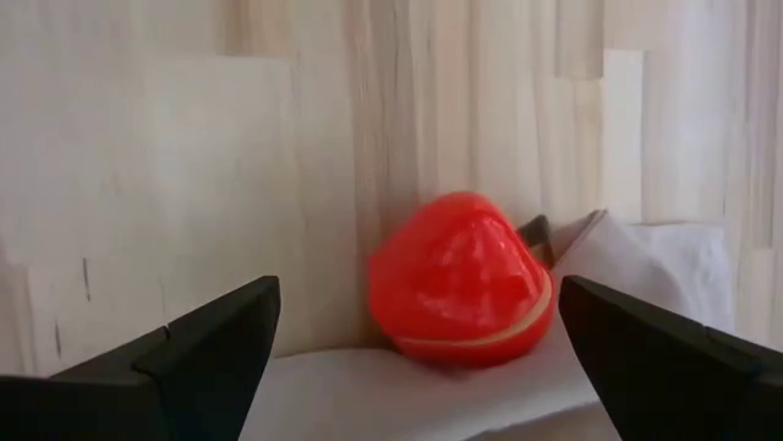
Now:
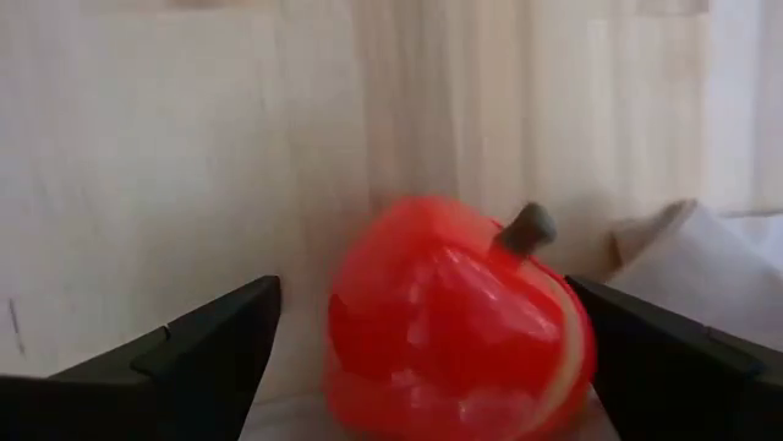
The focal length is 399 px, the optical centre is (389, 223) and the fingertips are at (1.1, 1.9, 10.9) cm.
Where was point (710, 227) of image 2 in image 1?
[614, 231]
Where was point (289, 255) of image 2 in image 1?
[295, 244]
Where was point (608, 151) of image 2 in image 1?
[533, 173]
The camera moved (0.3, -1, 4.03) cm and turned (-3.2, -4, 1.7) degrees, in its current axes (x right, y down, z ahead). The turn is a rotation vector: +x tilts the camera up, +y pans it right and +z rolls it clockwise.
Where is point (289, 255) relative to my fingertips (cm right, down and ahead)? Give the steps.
Same point in image 1: (295, 244)
Lens distortion: small
Without the rotation = (295, 244) rotated by (3.2, 4, -1.7) degrees = (324, 224)
Parallax in x = 324 − 289 = 35 px
Pixels from centre = 324 − 389 = -65 px
Depth = (focal length × move right − pixels from centre × move ahead) / parallax = (399 × 0.3 − (-65) × 4.03) / 35 = (119.7 − (-261.95)) / 35 = 381.65 / 35 = 10.9 cm
Right of the camera = (x − centre x) × depth / focal length = (289 − 389) × 10.9 / 399 = -2.7 cm
Down from the camera = (y − centre y) × depth / focal length = (255 − 223) × 10.9 / 399 = 0.9 cm
From the fingertips = (right, down, depth) − fingertips = (-2.7, 0.9, 10.9) − (1.1, 1.9, 10.9) = (-3.8, -1.0, 0.0) cm
Between the fingers? maybe
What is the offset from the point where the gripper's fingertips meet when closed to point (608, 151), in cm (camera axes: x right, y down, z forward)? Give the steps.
Same point in image 1: (533, 173)
Lens distortion: small
Without the rotation = (533, 173) rotated by (3.2, 4, -1.7) degrees = (565, 144)
Parallax in x = 565 − 608 = -43 px
Pixels from centre = 565 − 389 = 176 px
Depth = (focal length × move right − pixels from centre × move ahead) / parallax = (399 × 0.3 − 176 × 4.03) / (-43) = (119.7 − 709.28) / (-43) = -589.58 / (-43) = 13.7 cm
Right of the camera = (x − centre x) × depth / focal length = (608 − 389) × 13.7 / 399 = 7.5 cm
Down from the camera = (y − centre y) × depth / focal length = (151 − 223) × 13.7 / 399 = -2.5 cm
From the fingertips = (right, down, depth) − fingertips = (7.5, -2.5, 13.7) − (1.1, 1.9, 10.9) = (6.4, -4.4, 2.8) cm
Between the fingers? no
